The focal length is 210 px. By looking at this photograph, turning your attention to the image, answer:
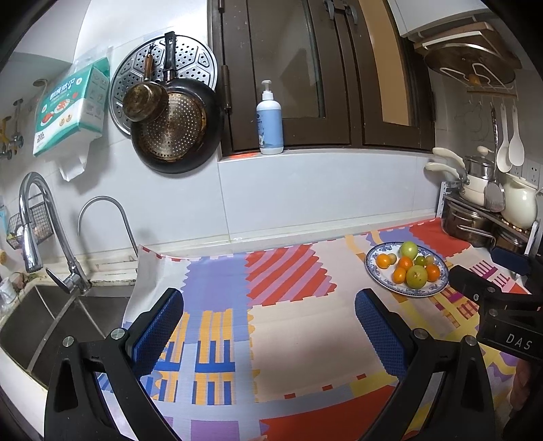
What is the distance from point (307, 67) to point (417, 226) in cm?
59.8

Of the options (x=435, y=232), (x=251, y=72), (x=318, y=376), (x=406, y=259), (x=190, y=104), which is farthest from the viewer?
(x=435, y=232)

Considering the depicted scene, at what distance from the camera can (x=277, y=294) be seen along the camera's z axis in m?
0.398

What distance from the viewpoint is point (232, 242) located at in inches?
20.84

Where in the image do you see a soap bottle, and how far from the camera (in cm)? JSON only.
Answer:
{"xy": [270, 119], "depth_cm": 43.2}

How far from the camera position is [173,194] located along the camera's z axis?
470 millimetres

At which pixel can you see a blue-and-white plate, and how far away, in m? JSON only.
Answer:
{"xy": [374, 270], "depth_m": 0.413}

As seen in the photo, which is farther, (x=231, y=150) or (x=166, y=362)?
(x=231, y=150)

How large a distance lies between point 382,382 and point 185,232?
53.0 centimetres

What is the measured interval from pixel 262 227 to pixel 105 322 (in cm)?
53.9

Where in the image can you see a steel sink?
(51, 322)

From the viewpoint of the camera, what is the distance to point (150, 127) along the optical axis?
1.167 ft

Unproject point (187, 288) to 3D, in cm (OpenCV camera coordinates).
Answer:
(-18.5, 13.0, 43.3)

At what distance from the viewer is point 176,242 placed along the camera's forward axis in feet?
1.713

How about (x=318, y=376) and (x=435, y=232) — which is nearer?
(x=318, y=376)

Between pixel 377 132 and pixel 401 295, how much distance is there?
474 mm

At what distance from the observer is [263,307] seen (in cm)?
36.9

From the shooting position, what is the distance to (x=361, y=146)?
0.541 metres

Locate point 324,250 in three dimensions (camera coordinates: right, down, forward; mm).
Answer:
(144, 52, 530)

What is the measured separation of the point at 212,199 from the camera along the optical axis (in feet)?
1.607
